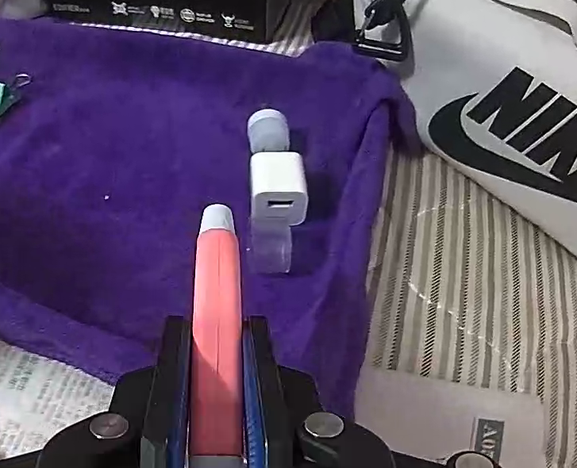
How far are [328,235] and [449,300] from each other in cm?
7.1

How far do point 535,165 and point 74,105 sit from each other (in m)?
0.289

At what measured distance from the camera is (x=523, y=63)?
209mm

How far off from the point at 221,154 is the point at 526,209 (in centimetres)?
18.1

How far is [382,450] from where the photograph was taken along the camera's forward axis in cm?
7.7

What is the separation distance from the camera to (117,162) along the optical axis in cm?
27.2

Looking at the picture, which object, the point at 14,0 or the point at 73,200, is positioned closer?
the point at 73,200

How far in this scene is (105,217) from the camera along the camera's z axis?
24.6 cm

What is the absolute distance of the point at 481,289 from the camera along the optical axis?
24.3cm

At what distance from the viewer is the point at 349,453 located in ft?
0.250

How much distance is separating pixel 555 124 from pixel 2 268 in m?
0.289

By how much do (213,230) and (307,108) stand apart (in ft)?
0.592

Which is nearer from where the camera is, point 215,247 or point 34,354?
point 215,247

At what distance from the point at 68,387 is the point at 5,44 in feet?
0.922

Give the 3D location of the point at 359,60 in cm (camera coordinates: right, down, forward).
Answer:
(4.5, -10.3, 27.9)

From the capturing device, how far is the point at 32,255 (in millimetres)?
228

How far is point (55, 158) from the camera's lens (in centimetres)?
27.1

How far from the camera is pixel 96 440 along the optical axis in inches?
2.86

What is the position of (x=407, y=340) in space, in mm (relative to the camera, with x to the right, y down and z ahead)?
(57, 50, 223)

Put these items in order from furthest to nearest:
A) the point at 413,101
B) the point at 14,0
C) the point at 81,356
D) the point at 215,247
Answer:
the point at 14,0 > the point at 413,101 > the point at 81,356 > the point at 215,247

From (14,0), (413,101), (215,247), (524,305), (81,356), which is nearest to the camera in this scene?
(215,247)

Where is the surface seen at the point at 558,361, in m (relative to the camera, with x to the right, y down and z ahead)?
(0.141, 0.066, 0.219)

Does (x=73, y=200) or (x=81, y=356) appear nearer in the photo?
(x=81, y=356)
